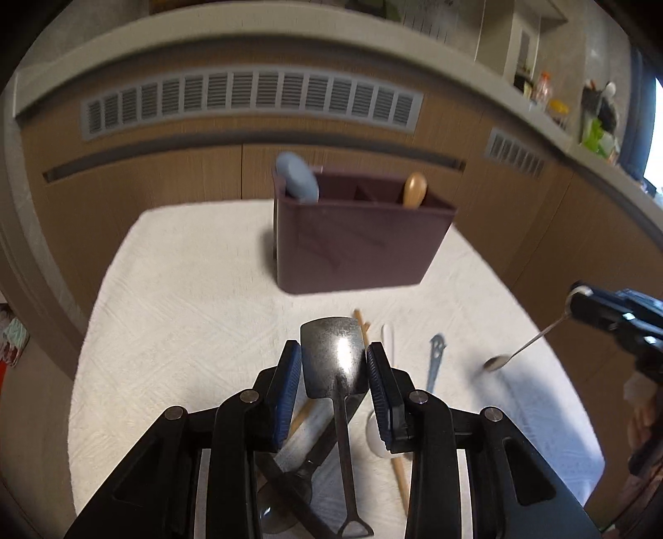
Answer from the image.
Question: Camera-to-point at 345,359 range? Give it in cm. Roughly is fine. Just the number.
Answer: 13

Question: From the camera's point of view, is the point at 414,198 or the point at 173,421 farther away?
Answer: point at 414,198

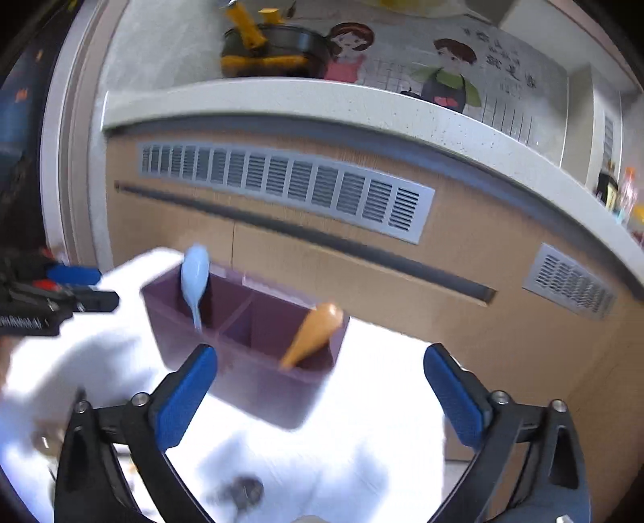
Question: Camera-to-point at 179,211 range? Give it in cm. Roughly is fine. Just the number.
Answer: 43

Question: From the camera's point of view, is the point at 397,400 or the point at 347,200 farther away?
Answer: point at 347,200

